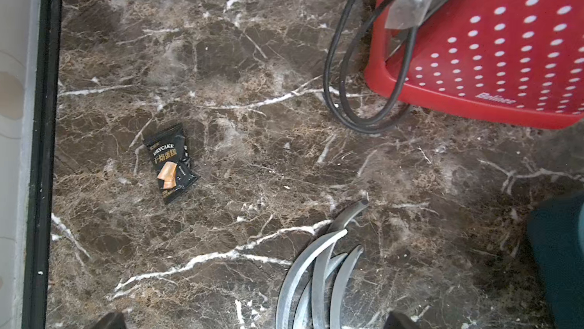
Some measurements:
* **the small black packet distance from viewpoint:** 31.1 cm
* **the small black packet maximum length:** 7.5 cm
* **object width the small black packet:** 4.2 cm
